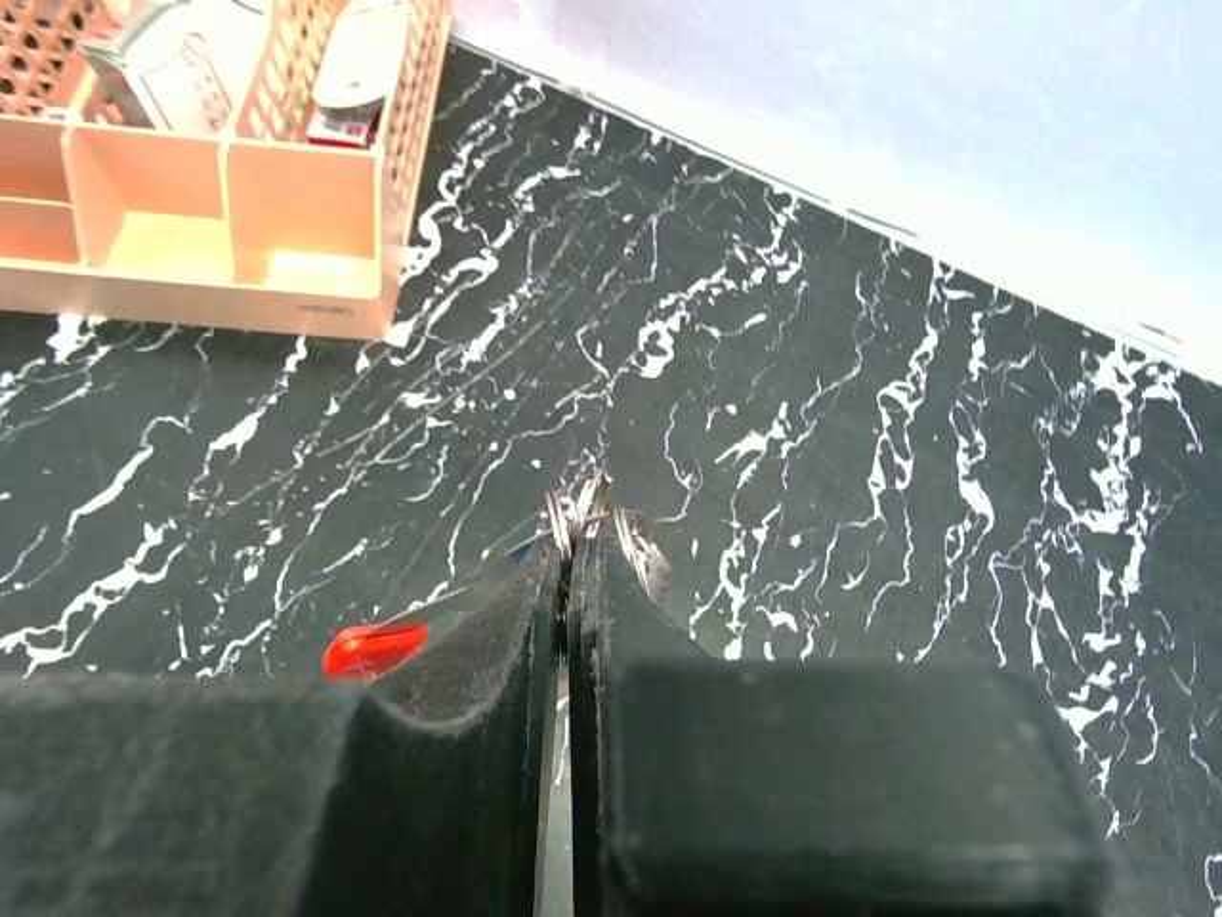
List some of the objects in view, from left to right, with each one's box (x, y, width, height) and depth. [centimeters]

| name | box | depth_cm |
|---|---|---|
| peach plastic organizer basket | [0, 0, 449, 338] | 43.7 |
| white plastic object | [313, 0, 96, 113] | 50.6 |

